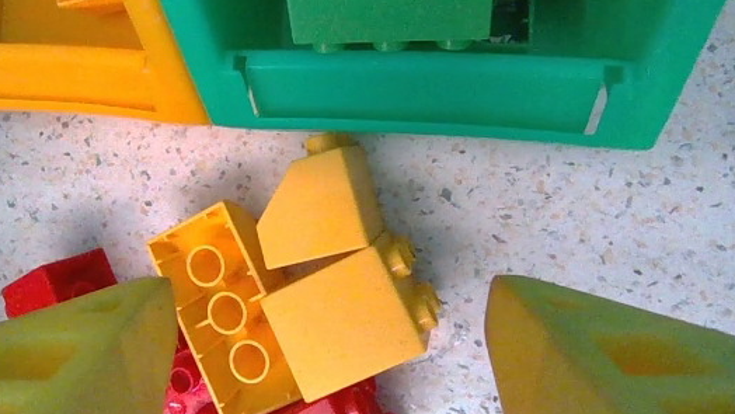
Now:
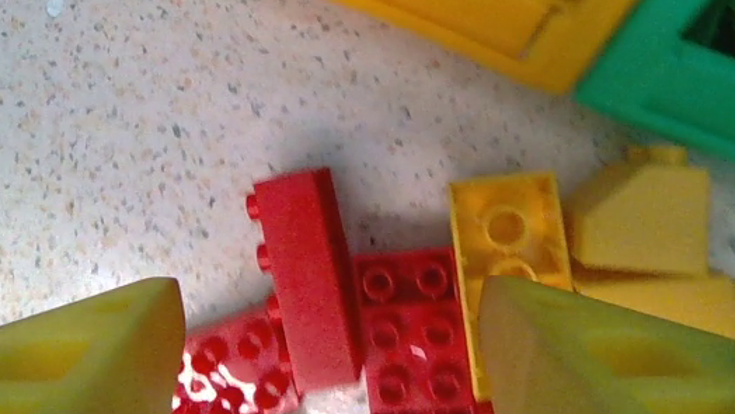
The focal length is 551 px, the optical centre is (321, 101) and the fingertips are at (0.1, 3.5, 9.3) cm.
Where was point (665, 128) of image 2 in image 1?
[299, 125]
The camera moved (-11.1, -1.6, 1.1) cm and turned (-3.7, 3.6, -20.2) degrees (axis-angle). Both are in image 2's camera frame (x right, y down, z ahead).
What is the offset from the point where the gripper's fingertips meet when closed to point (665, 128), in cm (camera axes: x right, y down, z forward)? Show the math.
Same point in image 1: (299, 125)
Lens distortion: small
With the camera's turn undone = (299, 125) rotated by (3.7, -3.6, 20.2) degrees = (264, 75)
Shift in x = 264 - 665 = -401 px
Pixels from centre = 264 - 321 = -57 px
Depth = (focal length × move right - pixels from centre × move ahead) / shift = (551 × (-11.1) - (-57) × 1.1) / (-401) = (-6116.1 - (-62.7)) / (-401) = -6053.4 / (-401) = 15.1 cm
Right of the camera = (x - centre x) × depth / focal length = (665 - 321) × 15.1 / 551 = 9.4 cm
Down from the camera = (y - centre y) × depth / focal length = (128 - 101) × 15.1 / 551 = 0.7 cm
Offset = (right, down, depth) - fingertips = (9.4, 0.7, 15.1) - (0.1, 3.5, 9.3) = (9.3, -2.8, 5.8) cm
Between the fingers? no
